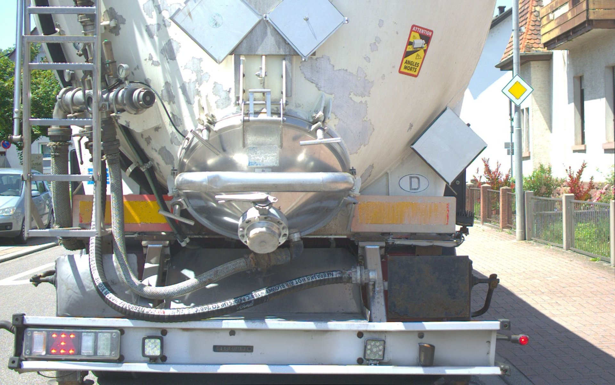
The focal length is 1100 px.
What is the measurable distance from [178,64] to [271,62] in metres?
0.48

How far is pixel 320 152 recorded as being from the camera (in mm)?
5012

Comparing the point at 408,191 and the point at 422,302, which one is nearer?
the point at 422,302

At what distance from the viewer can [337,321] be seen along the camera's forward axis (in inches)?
217

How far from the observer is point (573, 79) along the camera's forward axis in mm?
28338

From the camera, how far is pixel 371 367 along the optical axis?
16.9 feet

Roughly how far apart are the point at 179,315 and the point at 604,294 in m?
7.52

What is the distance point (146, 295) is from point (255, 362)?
64 centimetres

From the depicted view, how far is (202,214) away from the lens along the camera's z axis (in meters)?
5.78

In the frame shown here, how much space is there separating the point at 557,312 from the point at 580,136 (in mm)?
17663

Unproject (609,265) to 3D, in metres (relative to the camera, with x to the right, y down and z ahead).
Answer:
(4.11, 1.03, 14.85)

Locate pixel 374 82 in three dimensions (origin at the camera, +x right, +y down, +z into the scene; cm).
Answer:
(34, -51, 534)

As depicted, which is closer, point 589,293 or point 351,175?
point 351,175

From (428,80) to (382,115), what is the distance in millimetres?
339

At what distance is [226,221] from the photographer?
552 cm

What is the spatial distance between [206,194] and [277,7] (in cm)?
103

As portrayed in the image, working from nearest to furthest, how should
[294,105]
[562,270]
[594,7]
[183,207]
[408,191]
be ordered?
1. [294,105]
2. [183,207]
3. [408,191]
4. [562,270]
5. [594,7]

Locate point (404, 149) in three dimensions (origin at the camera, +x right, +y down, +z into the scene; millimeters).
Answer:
(511, -203, 5689)

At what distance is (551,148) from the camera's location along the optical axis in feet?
98.7

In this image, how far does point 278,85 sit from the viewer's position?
5159 millimetres

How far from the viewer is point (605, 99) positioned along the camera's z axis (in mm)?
25598

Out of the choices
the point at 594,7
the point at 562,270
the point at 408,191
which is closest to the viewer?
the point at 408,191

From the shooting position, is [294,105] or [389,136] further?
[389,136]
